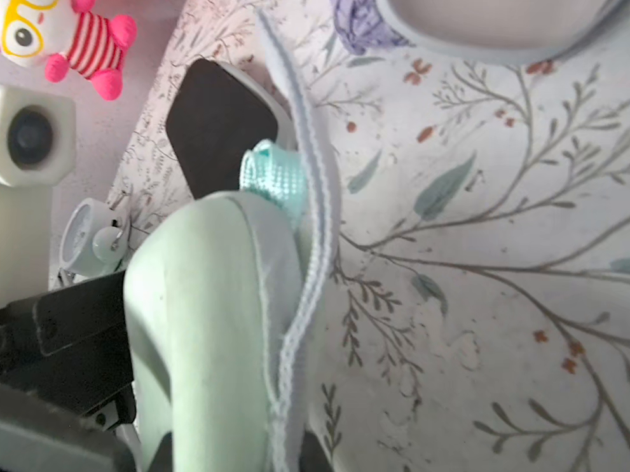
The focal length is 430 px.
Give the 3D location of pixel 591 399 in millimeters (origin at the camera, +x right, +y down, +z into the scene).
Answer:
(76, 43, 139)

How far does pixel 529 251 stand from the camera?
16.3 cm

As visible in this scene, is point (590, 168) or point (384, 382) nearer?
point (590, 168)

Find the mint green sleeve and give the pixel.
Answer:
[201, 347]

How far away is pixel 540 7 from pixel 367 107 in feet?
0.287

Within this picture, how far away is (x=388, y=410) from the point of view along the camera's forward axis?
179 mm

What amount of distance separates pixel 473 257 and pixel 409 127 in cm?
7.2

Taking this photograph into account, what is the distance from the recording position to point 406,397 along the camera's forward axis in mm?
176

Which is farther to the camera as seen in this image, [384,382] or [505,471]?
[384,382]

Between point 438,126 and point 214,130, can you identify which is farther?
point 214,130

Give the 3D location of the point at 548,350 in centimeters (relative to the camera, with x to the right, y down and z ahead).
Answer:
(7.1, 3.3, 15.0)

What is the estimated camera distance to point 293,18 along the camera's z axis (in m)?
0.336

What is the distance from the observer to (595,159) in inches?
6.23

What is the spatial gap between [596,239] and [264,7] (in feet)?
1.075

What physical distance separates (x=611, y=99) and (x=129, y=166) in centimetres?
51.0

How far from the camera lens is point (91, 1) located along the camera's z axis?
0.508m

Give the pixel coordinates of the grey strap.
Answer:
[323, 205]

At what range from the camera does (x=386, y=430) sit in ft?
0.582

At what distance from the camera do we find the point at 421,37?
6.83 inches
